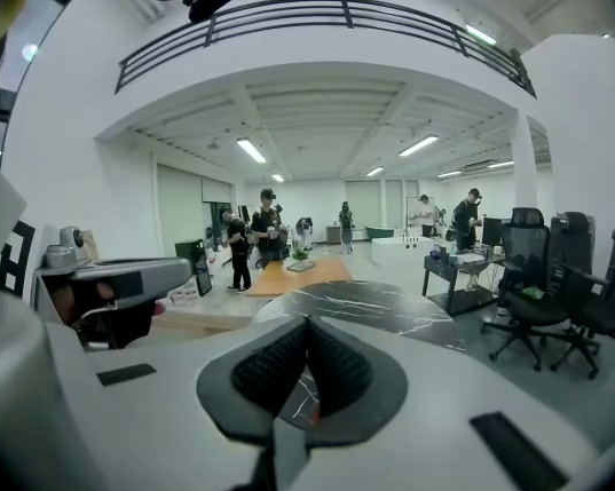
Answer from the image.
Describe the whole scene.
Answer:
A large white room with a railed upper level is seen through a wide-angle lens, with a gripper's pale body and dark jaws in the foreground. Beyond it are a dark marble-patterned table and a wooden-topped table, with several people standing further back. Black office chairs and a desk are on the right, and long ceiling lights brighten the space.
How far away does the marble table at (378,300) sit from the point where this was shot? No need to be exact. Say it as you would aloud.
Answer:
Eighty-one centimetres.
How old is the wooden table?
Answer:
The photo can't show how old the wooden table is.
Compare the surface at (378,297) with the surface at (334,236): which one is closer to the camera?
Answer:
The surface at (378,297).
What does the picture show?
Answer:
It shows a wide-angle view past a gripper into a bright white room where several people stand among tables, desks and office chairs.
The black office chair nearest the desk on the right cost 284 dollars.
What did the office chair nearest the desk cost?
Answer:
It cost 284 dollars.
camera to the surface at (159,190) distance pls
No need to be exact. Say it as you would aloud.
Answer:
Two hundred eighty-five centimetres.
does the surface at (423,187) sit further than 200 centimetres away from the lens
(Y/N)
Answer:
Y.
